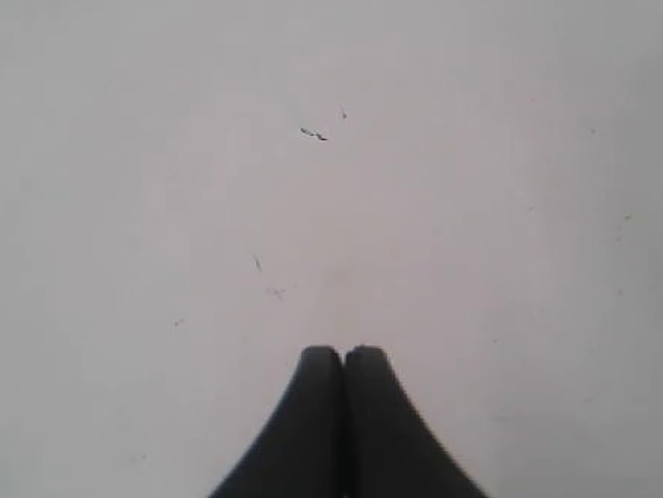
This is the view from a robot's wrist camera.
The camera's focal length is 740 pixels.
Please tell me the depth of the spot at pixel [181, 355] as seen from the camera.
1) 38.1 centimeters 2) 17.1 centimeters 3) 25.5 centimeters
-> 3
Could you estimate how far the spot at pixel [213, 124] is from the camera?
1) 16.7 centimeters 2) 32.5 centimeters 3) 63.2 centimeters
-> 2
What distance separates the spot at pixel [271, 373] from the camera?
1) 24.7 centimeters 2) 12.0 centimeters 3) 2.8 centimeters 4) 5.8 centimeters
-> 1
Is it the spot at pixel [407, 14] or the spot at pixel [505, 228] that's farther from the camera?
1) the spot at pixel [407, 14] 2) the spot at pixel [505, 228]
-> 1
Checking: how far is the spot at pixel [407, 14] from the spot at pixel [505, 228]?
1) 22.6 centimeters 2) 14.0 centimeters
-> 2
